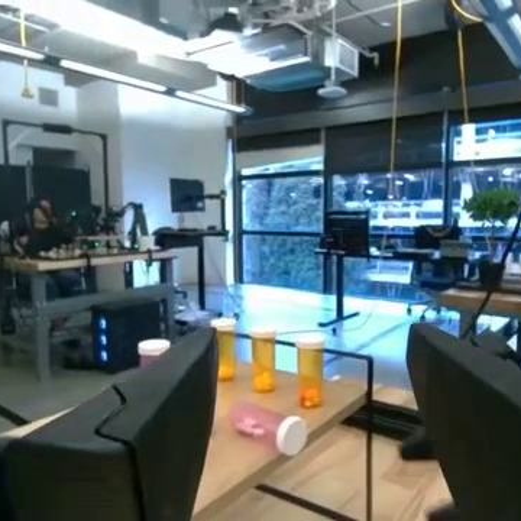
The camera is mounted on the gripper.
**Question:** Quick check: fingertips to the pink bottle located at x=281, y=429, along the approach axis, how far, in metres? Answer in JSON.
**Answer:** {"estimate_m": 0.177}

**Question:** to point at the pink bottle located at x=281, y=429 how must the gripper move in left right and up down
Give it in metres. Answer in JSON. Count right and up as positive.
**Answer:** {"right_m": -0.001, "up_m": -0.168}

